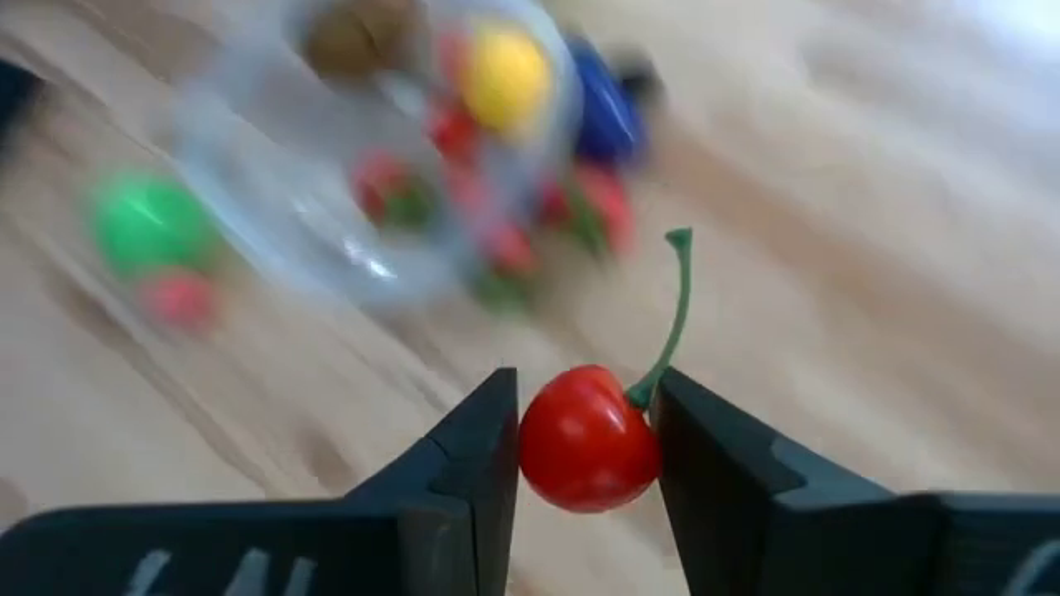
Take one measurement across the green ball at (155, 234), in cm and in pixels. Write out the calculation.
True size ≈ 4.7 cm
Edges: (148, 174), (159, 268)
Size in the image = sqrt((159 - 148)^2 + (268 - 174)^2) = 95 px
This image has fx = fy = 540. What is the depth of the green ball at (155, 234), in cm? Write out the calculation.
Depth = focal length * true size / size in the image = 540 * 4.7 / 95 = 26.7 cm
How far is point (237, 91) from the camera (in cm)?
32.0
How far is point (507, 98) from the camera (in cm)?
23.8
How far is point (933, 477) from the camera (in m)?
0.210
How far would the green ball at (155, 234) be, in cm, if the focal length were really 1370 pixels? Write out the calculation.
Depth = focal length * true size / size in the image = 1370 * 4.7 / 95 = 67.8 cm
